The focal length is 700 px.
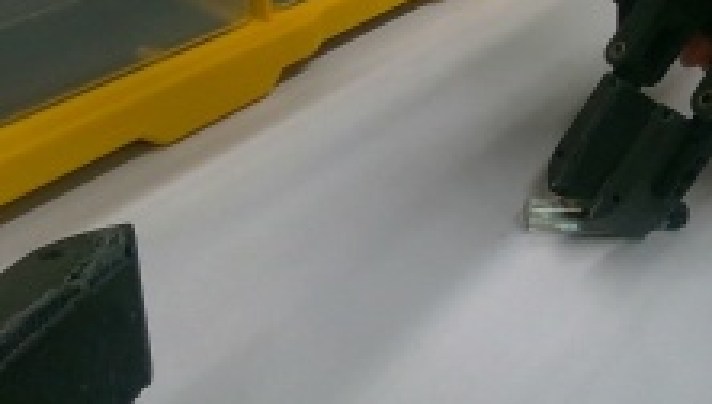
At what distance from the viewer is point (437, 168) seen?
0.816ft

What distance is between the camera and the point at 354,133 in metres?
0.265

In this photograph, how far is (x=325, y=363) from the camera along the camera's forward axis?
0.187 meters

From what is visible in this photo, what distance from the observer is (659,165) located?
196mm

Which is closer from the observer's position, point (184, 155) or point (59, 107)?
point (59, 107)

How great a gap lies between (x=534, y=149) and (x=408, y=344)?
0.337 feet

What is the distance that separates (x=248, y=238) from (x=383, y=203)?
0.045m

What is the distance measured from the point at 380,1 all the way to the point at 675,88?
136mm

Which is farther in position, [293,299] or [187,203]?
[187,203]

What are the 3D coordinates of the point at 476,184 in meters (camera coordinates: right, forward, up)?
(0.042, 0.241, 0.006)

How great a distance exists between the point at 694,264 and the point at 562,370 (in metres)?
0.063

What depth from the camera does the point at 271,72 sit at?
28.0 cm

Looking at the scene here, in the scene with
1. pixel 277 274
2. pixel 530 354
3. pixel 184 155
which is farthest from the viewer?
pixel 184 155

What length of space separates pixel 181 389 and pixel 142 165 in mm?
98

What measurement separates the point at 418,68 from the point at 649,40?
11.1 cm

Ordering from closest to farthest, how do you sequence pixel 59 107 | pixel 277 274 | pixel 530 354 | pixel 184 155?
pixel 530 354
pixel 277 274
pixel 59 107
pixel 184 155

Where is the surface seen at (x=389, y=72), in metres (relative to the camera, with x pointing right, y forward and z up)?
(0.015, 0.299, 0.056)

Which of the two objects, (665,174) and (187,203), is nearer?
(665,174)

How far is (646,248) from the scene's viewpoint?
0.705ft

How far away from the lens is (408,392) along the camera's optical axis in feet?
0.586

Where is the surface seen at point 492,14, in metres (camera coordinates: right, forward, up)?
(0.068, 0.341, 0.093)

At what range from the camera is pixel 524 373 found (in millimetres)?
182

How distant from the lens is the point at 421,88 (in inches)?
11.42
